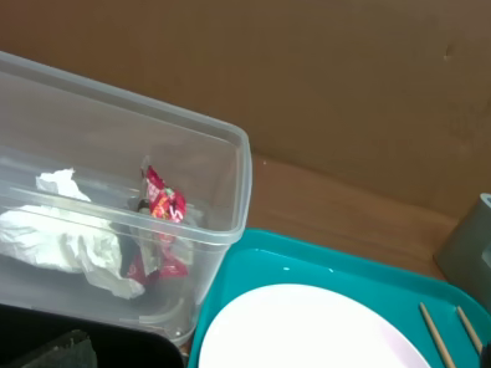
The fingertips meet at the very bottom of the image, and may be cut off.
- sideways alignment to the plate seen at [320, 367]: Right: 2 cm.
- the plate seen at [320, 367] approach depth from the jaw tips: 15 cm.
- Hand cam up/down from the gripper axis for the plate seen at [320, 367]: Down.
